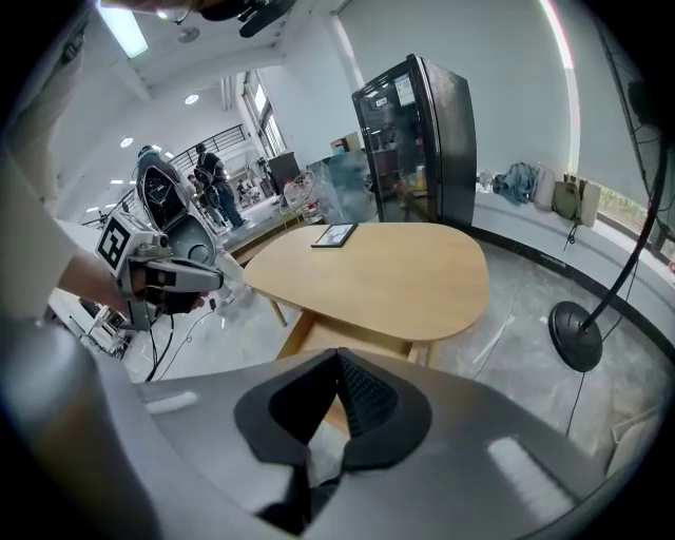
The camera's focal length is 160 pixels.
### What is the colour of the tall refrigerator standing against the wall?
The refrigerator is black.

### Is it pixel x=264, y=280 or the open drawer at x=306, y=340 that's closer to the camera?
The open drawer at x=306, y=340 is in front.

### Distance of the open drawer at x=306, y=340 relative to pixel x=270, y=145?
The distance is about 6199 millimetres.

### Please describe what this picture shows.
The picture shows a wide-angle view past dark gripper jaws of a bright indoor room containing a light wooden table with a framed item on it, a tall glass-fronted appliance, a second hand-held gripper at the left and people in the background.

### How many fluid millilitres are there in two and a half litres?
There are 2,500 millilitres in two and a half litres.

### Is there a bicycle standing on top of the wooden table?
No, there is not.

